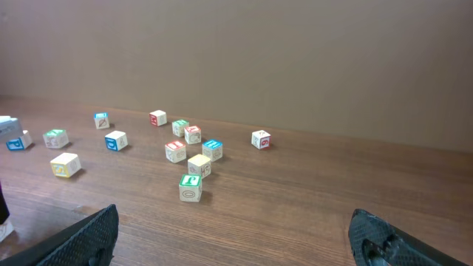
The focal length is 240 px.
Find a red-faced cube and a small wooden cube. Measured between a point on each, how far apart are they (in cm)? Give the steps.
Red-faced cube: at (260, 136), depth ≈ 51.8 cm
Small wooden cube: at (66, 162), depth ≈ 40.2 cm
Difference in the image plane ≈ 34.2 cm
Depth difference = 51.8 - 40.2 = 11.6 cm
Straight-line distance = sqrt(difference in the image plane^2 + depth difference^2) = sqrt(34.2^2 + 11.6^2) = 36.1 cm
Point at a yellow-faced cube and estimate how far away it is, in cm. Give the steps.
Pixel: (199, 162)
Edge pixels: (188, 166), (210, 166)
Apparent size = 210 - 188 = 22 px
True size ≈ 3.8 cm
Distance from the camera = focal length * true size / apparent size = 240 * 3.8 / 22 = 41.5 cm
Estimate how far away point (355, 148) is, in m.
0.539
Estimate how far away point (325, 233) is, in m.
0.319
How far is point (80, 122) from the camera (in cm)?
62.0
